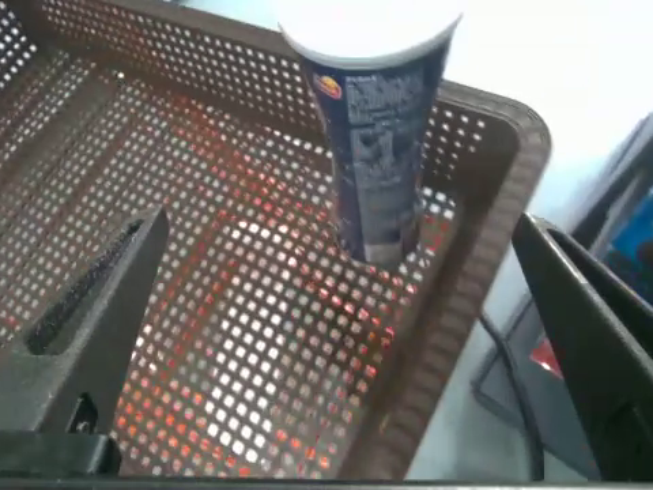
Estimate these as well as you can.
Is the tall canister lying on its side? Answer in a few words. No, it's upright
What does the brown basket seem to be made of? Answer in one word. Plastic
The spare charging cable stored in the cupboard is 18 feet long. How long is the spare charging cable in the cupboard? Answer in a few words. 18 feet
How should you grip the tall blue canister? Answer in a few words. Gently, around its sides
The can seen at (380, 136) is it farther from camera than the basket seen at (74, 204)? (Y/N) N
